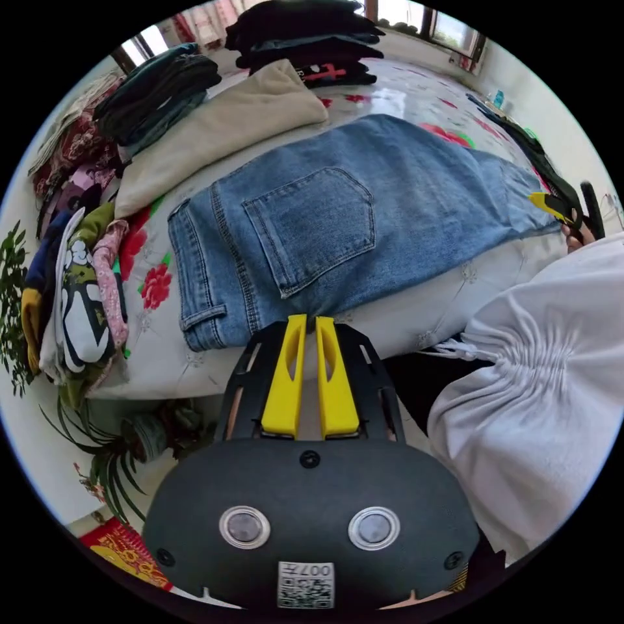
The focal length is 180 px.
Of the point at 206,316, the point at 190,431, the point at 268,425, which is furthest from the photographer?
the point at 190,431

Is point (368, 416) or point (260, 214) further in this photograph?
point (260, 214)

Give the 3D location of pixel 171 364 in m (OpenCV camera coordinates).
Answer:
(-0.209, 0.068, 0.214)

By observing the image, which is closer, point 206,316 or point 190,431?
point 206,316

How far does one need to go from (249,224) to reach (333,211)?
9.3cm

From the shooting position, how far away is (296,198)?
0.187m

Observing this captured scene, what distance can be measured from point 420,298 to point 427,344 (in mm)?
64

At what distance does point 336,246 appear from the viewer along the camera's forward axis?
0.572 ft

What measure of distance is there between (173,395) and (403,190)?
17.92 inches

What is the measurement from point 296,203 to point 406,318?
0.627 ft

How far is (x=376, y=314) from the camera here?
0.693ft

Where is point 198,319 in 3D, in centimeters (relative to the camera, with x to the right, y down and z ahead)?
(-11.8, 0.2, 16.4)

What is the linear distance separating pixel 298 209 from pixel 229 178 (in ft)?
0.420

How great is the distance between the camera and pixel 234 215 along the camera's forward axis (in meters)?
0.181

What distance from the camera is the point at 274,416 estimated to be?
6.4 centimetres

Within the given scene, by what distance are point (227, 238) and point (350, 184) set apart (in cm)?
15.7

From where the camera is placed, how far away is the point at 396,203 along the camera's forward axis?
0.625 ft

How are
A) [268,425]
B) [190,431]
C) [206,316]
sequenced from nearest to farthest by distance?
[268,425] → [206,316] → [190,431]

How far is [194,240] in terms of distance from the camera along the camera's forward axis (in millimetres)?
193

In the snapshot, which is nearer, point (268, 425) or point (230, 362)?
point (268, 425)

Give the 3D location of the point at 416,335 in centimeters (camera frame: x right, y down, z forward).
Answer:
(13.2, 2.3, 21.6)

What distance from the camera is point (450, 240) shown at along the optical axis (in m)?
0.190

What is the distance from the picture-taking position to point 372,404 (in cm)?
6.9
